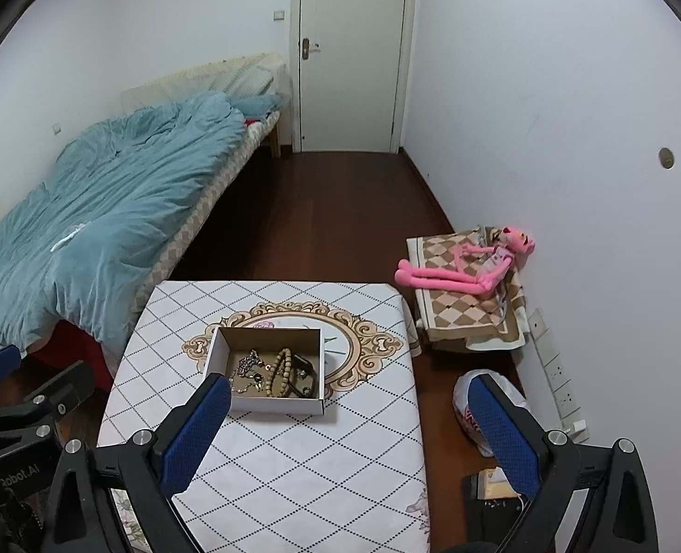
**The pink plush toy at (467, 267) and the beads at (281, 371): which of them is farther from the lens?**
the pink plush toy

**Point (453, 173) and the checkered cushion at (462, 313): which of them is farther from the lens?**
point (453, 173)

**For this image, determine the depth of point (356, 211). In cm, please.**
164.3 cm

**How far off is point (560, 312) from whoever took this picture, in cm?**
62.8 cm

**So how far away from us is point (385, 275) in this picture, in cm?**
127.4 cm

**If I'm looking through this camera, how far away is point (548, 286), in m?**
0.686 m

